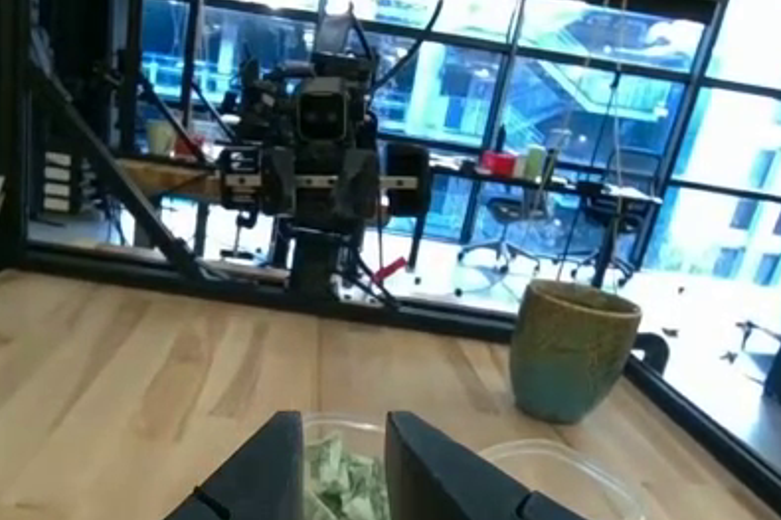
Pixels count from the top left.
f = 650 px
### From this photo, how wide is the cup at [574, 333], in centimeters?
Best guess: 9.4 cm.

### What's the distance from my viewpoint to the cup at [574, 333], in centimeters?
Roughly 53.3 cm.

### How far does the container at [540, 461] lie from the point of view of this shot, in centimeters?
Around 50.2 cm.

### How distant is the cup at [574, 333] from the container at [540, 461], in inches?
I get 4.4 in.

